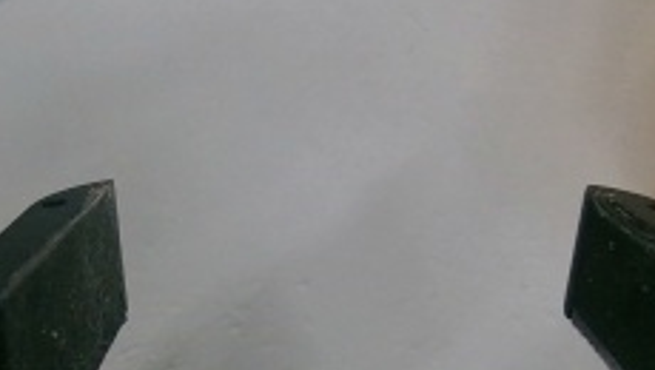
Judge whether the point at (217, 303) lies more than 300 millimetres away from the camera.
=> No.
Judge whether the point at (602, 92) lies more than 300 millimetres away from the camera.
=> No.
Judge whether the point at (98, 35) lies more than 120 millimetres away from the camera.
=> Yes.
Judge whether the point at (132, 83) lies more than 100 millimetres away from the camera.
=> Yes.
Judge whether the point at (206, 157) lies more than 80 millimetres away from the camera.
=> Yes.
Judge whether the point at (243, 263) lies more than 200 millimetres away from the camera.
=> No.
